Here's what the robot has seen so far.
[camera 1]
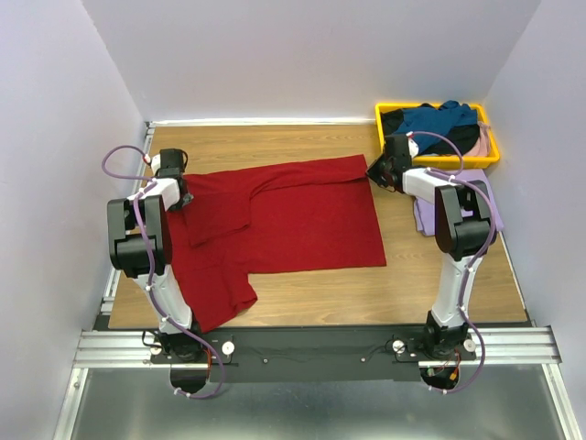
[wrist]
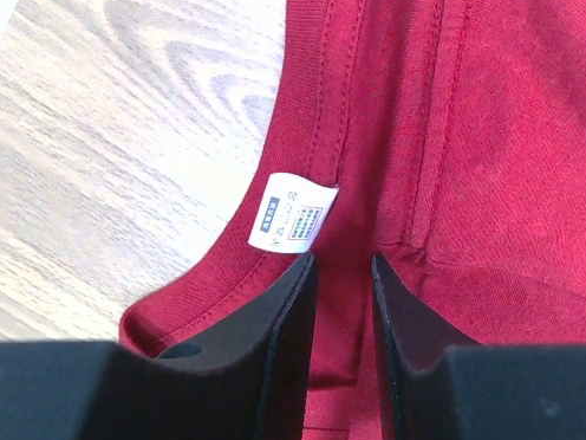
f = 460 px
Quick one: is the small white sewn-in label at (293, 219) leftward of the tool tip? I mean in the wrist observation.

yes

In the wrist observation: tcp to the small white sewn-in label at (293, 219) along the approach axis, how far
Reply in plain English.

Looks like 0.9 centimeters.

